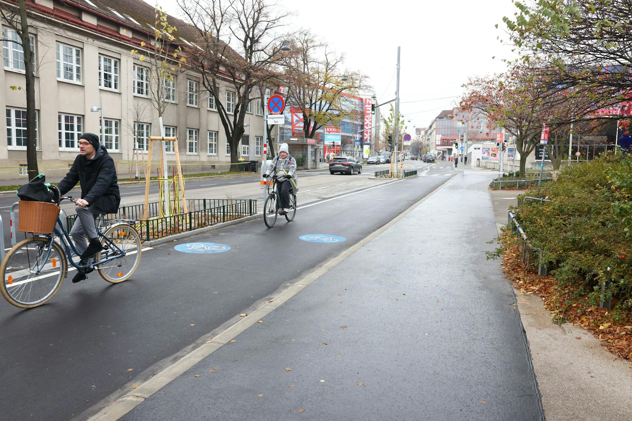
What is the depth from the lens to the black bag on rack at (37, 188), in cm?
510.5
